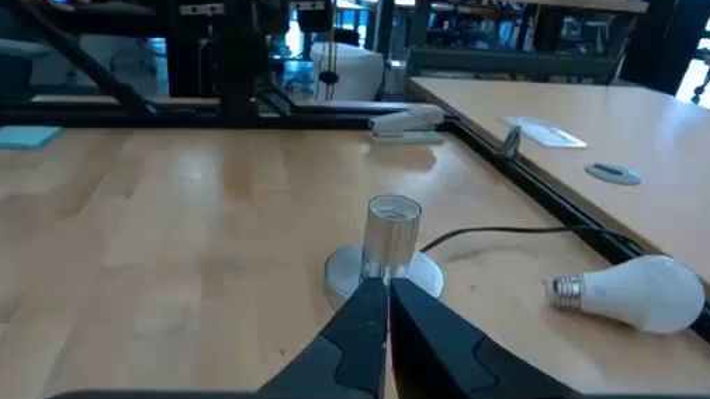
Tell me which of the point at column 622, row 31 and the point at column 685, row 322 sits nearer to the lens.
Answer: The point at column 685, row 322
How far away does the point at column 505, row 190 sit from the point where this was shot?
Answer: Approx. 59.1cm
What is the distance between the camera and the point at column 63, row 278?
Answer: Approx. 35.4cm
